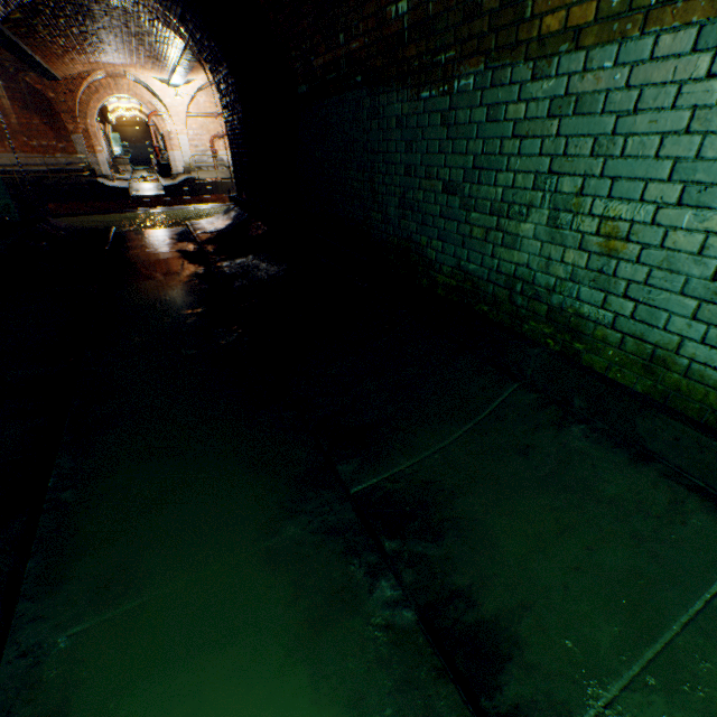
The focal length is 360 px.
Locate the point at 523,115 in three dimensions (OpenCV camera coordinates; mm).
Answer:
(985, -1446, 2137)

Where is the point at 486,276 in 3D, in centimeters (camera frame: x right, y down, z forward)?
(97, -62, 271)

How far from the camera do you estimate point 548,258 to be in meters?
2.23

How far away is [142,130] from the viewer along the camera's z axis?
42219 millimetres

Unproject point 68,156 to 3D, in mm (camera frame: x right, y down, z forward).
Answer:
(-15033, -10497, 18609)

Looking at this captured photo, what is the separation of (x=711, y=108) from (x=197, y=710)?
3120 mm

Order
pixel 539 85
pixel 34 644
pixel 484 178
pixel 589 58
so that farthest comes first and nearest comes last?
pixel 484 178, pixel 539 85, pixel 589 58, pixel 34 644

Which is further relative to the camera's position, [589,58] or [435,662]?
[589,58]

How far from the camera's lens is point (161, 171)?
22.2 meters

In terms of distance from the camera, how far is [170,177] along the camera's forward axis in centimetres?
2312

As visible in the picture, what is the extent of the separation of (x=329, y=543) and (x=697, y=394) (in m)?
1.99

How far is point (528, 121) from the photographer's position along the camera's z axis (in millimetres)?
2121

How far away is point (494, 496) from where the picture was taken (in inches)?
78.3

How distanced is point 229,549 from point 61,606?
762mm

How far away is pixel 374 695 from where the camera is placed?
142 centimetres

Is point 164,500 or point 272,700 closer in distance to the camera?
point 272,700

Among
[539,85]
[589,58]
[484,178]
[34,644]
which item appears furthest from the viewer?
[484,178]

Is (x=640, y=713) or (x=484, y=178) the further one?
(x=484, y=178)

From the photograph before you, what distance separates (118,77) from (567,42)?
2453 centimetres

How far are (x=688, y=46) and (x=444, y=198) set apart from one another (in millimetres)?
1585

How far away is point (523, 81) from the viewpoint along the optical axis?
6.83 ft

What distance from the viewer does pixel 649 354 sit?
186 cm

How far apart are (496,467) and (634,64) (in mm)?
2077
